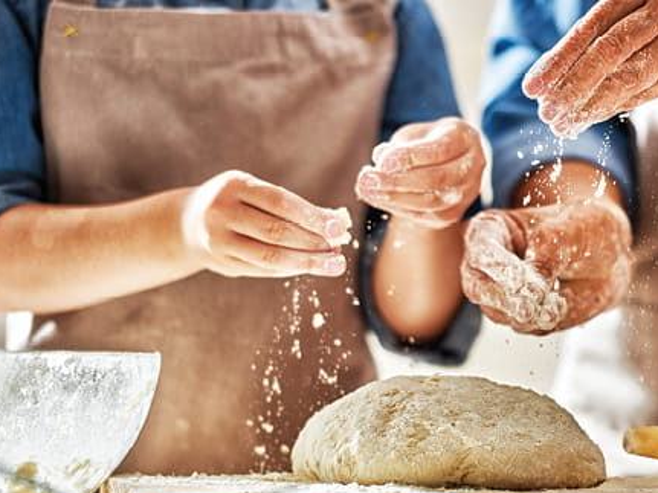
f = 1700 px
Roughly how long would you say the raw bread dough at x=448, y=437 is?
0.7 feet

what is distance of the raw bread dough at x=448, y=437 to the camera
4.1 feet

